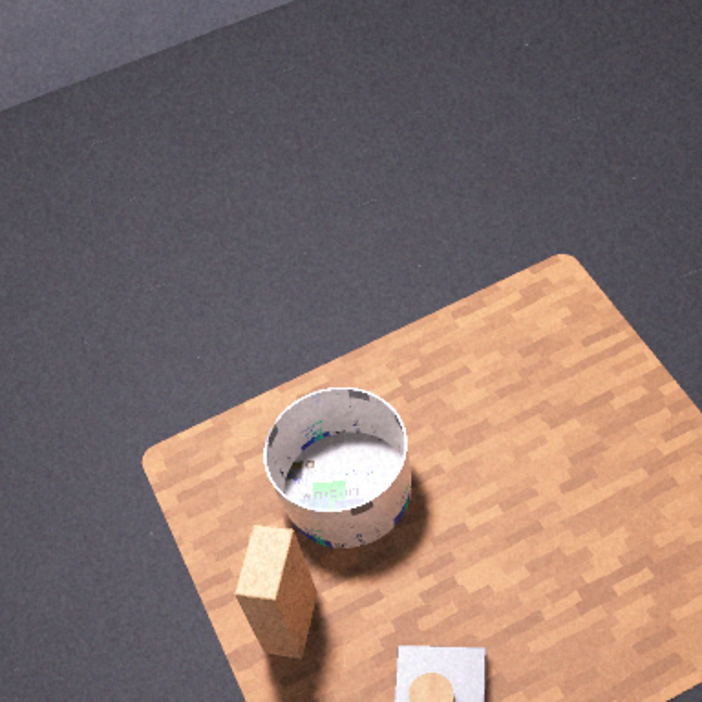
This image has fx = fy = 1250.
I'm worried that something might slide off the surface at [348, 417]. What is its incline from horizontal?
86°

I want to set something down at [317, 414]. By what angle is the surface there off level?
87°

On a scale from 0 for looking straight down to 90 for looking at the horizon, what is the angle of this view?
37°

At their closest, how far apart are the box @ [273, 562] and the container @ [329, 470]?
3.5 cm

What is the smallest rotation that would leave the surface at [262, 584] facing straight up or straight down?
0°

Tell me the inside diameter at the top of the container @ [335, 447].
10.5 cm

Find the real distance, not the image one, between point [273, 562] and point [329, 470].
15.9 cm

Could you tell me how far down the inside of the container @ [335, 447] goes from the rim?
5.8 cm

